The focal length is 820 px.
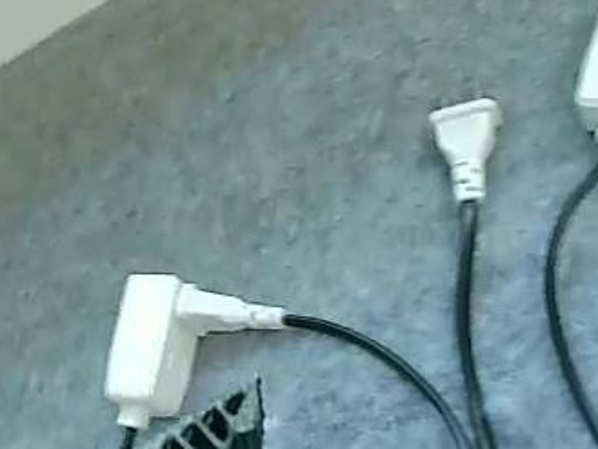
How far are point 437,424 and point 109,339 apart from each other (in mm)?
148

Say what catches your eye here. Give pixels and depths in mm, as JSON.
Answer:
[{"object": "white angled plug", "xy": [153, 337], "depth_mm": 291}]

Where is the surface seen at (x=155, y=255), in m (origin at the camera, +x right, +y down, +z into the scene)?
(-0.061, 0.013, 0.349)

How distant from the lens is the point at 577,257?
26.1 cm

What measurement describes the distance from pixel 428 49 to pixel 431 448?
0.160 metres

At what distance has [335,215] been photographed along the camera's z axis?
314mm

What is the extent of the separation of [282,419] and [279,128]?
0.128 metres

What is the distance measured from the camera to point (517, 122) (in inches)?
11.64

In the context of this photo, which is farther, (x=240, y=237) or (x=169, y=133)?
(x=169, y=133)

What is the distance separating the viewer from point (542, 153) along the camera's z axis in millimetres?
285

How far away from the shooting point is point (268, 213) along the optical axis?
1.084 ft

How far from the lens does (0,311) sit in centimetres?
37.8

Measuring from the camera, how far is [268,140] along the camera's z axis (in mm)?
350

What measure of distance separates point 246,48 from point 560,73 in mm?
148

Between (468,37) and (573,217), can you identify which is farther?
(468,37)

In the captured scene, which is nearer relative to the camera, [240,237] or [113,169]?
[240,237]

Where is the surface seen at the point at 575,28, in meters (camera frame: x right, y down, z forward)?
(0.100, -0.070, 0.303)

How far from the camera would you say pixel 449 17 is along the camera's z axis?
1.097 feet
